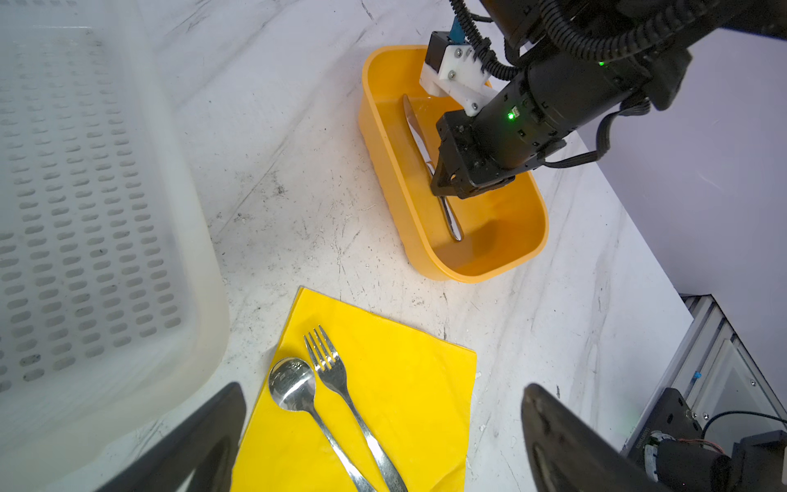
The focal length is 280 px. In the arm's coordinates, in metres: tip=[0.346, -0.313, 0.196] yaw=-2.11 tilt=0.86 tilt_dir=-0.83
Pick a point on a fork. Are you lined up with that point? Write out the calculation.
Fork: at (332, 370)
Going straight down, the gripper lands at: (324, 370)
Gap right in the picture ≈ 0.007 m
Gap up in the picture ≈ 0.000 m
Picture right, in the arm's axes = (cos(yaw), sin(yaw)) = (cos(-2.11), sin(-2.11)) = (-0.513, -0.858)
Picture up, in the arm's axes = (-sin(yaw), cos(yaw)) = (0.858, -0.513)
Move = gap right × picture right + gap up × picture up = 0.007 × (-0.513, -0.858) + 0.000 × (0.858, -0.513) = (-0.004, -0.006) m
Target = tip + move = (0.346, -0.313) + (-0.004, -0.006) = (0.342, -0.319) m
Length of the move = √((-0.004)² + (-0.006)²) = 0.007 m
Lined up (within 0.02 m)? 0.007 < 0.02, so yes
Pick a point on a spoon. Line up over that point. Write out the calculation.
Spoon: at (293, 386)
Going straight down, the gripper lands at: (324, 370)
Gap right in the picture ≈ -0.025 m
Gap up in the picture ≈ -0.008 m
Picture right, in the arm's axes = (cos(yaw), sin(yaw)) = (cos(-2.11), sin(-2.11)) = (-0.513, -0.858)
Picture up, in the arm's axes = (-sin(yaw), cos(yaw)) = (0.858, -0.513)
Move = gap right × picture right + gap up × picture up = -0.025 × (-0.513, -0.858) + (-0.008) × (0.858, -0.513) = (0.006, 0.026) m
Target = tip + move = (0.346, -0.313) + (0.006, 0.026) = (0.352, -0.287) m
Length of the move = √(0.006² + 0.026²) = 0.027 m
Lined up before moving (within 0.02 m)? 0.027 ≥ 0.02, so no
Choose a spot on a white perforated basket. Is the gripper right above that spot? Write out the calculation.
White perforated basket: at (84, 191)
Going straight down, the gripper lands at: (324, 370)
Gap right in the picture ≈ -0.197 m
Gap up in the picture ≈ 0.128 m
Picture right, in the arm's axes = (cos(yaw), sin(yaw)) = (cos(-2.11), sin(-2.11)) = (-0.513, -0.858)
Picture up, in the arm's axes = (-sin(yaw), cos(yaw)) = (0.858, -0.513)
Move = gap right × picture right + gap up × picture up = -0.197 × (-0.513, -0.858) + 0.128 × (0.858, -0.513) = (0.211, 0.103) m
Target = tip + move = (0.346, -0.313) + (0.211, 0.103) = (0.557, -0.210) m
Length of the move = √(0.211² + 0.103²) = 0.235 m
Lined up (within 0.02 m)? 0.235 ≥ 0.02, so no
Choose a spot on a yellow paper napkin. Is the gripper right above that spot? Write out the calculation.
Yellow paper napkin: at (405, 404)
Going straight down, the gripper lands at: (324, 370)
Gap right in the picture ≈ 0.079 m
Gap up in the picture ≈ -0.030 m
Picture right, in the arm's axes = (cos(yaw), sin(yaw)) = (cos(-2.11), sin(-2.11)) = (-0.513, -0.858)
Picture up, in the arm's axes = (-sin(yaw), cos(yaw)) = (0.858, -0.513)
Move = gap right × picture right + gap up × picture up = 0.079 × (-0.513, -0.858) + (-0.030) × (0.858, -0.513) = (-0.066, -0.052) m
Target = tip + move = (0.346, -0.313) + (-0.066, -0.052) = (0.280, -0.365) m
Length of the move = √((-0.066)² + (-0.052)²) = 0.084 m
Lined up (within 0.02 m)? 0.084 ≥ 0.02, so no
